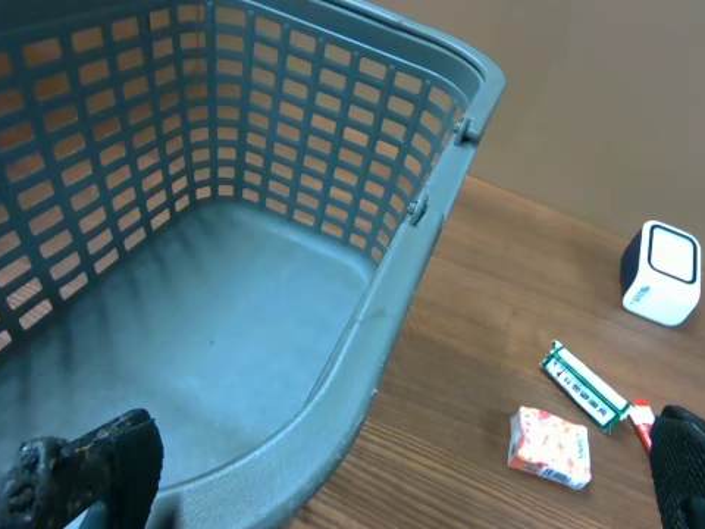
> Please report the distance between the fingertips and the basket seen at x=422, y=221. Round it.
0.12 m from the fingertips.
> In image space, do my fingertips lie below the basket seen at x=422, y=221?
Yes.
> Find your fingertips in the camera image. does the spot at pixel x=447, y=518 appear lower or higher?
In the camera image, the spot at pixel x=447, y=518 appears lower than the fingertips.
